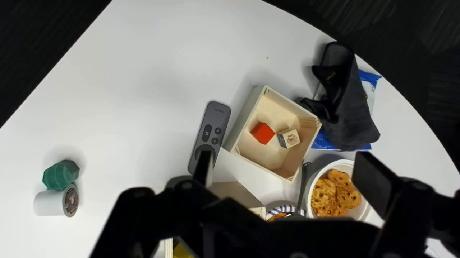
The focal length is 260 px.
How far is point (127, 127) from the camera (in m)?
0.457
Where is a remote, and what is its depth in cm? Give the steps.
Location: (211, 132)
Edges: (196, 135), (221, 143)
Span in pixels = √((221 − 196)² + (143 − 135)²) = 26 px
Real span ≈ 4.8 cm
Distance from the camera = focal length × real span / span in pixels = 260 × 4.8 / 26 = 48.0 cm
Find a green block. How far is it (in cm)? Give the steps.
Location: (61, 173)
Edges: (53, 164), (68, 185)
Span in pixels = √((68 − 53)² + (185 − 164)²) = 26 px
Real span ≈ 3.7 cm
Distance from the camera = focal length × real span / span in pixels = 260 × 3.7 / 26 = 37.0 cm
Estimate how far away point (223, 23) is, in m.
0.487
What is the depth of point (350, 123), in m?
0.495
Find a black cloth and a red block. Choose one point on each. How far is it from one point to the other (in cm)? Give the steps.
Black cloth: pixel (342, 112), depth ≈ 49.1 cm
Red block: pixel (262, 133), depth ≈ 48.3 cm
Offset across the image ≈ 15.4 cm
Depth offset = 49.1 − 48.3 = 0.8 cm
Total distance = √(offset across the image² + depth offset²) = √(15.4² + 0.8²) = 15.4 cm
